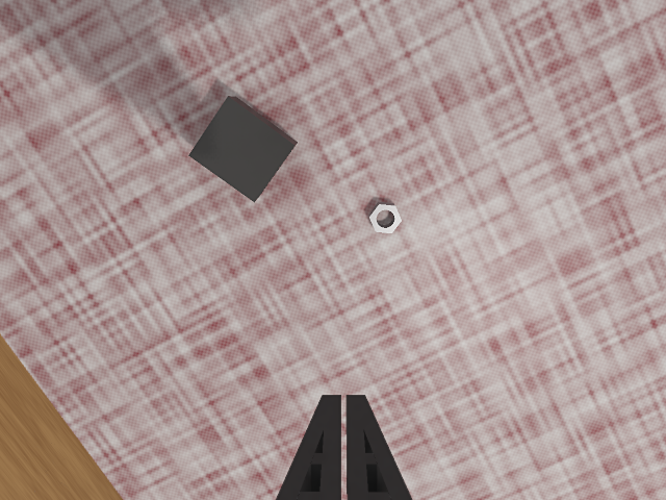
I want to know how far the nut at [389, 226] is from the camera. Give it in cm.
25.4 centimeters, roughly.
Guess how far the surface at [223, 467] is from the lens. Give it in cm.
It's 29.4 centimeters away.
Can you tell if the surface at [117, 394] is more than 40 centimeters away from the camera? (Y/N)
N
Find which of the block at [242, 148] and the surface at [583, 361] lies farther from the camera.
That would be the surface at [583, 361].
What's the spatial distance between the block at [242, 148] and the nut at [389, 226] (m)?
Around 0.074 meters, point to point.
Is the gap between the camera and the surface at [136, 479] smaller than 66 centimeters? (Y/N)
Y
